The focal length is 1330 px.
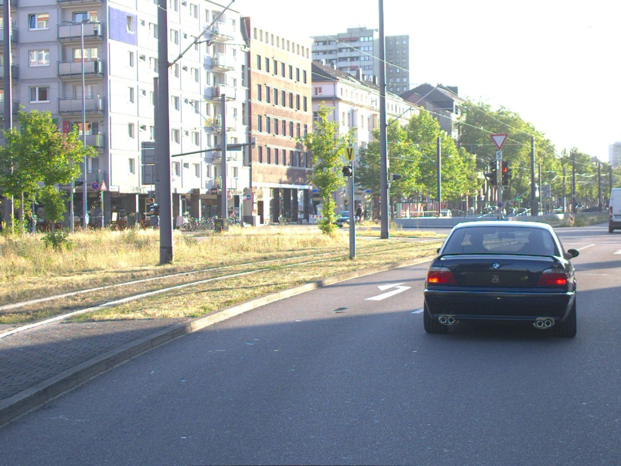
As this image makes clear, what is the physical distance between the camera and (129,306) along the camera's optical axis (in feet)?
68.8

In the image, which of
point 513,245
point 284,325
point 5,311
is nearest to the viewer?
point 513,245

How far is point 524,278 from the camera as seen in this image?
48.9 feet

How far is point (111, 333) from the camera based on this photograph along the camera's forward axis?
1583 centimetres

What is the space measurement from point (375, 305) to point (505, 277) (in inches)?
267

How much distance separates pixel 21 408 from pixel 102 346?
452cm

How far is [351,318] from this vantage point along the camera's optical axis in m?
19.1

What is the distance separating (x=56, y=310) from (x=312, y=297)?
5.02m

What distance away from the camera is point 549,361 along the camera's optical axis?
1400cm

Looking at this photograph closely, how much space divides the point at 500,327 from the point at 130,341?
4164 mm

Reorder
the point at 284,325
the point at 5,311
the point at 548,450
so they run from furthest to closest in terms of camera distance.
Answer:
1. the point at 5,311
2. the point at 284,325
3. the point at 548,450

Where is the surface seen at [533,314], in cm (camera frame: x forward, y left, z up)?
(1496, -251, -91)

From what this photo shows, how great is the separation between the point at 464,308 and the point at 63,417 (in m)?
6.23

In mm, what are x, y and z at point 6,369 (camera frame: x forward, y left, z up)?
(12300, 2822, -1260)

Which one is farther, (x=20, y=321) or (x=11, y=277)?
(x=11, y=277)

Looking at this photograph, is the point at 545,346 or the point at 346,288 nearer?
the point at 545,346

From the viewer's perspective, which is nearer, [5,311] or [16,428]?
[16,428]

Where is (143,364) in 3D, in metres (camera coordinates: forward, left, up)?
(13.28, 1.67, -1.31)

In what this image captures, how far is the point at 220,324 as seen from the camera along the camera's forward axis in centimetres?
1731

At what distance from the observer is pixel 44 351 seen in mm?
13991

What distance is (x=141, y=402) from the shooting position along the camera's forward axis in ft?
35.1

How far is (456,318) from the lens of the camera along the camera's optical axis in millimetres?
15173

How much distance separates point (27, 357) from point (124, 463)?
5477mm
